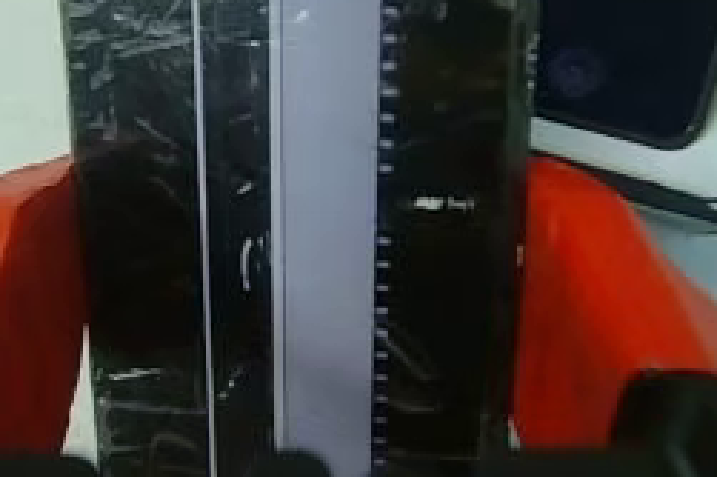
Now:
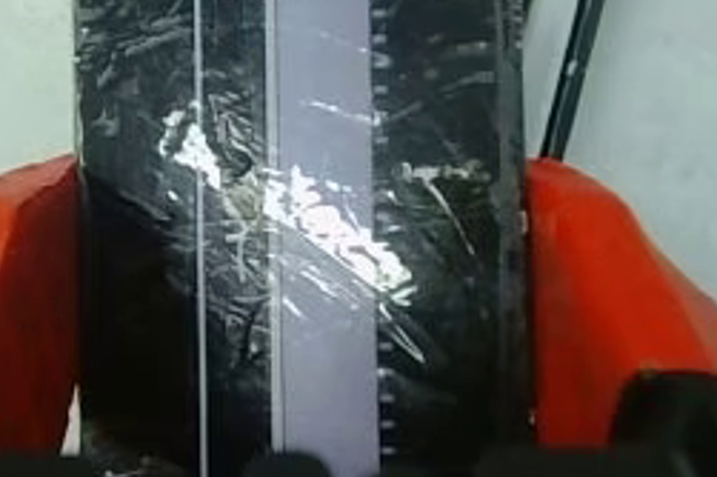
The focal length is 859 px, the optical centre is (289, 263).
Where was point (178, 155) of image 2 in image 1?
moved
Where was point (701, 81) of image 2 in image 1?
out of view
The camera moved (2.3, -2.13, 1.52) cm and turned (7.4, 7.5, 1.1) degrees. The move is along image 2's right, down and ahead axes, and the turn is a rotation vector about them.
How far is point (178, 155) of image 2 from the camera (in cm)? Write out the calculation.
Same point in image 1: it moved, so can't triangulate
Depth by eye ~ 11.2 cm
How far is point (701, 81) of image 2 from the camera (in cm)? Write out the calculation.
Same point in image 1: out of view, so can't triangulate
Depth by eye ~ 16.5 cm
